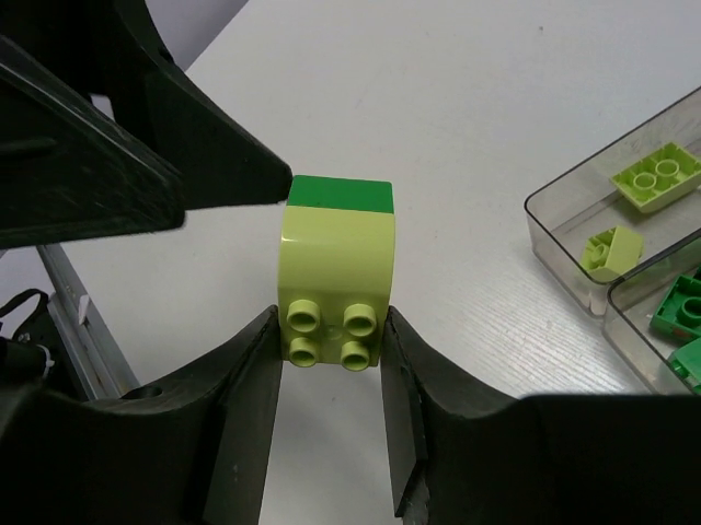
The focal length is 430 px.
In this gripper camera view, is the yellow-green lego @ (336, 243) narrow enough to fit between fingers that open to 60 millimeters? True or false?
true
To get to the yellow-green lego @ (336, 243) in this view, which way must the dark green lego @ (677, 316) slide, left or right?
left
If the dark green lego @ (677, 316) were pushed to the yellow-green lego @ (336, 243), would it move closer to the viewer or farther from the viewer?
closer
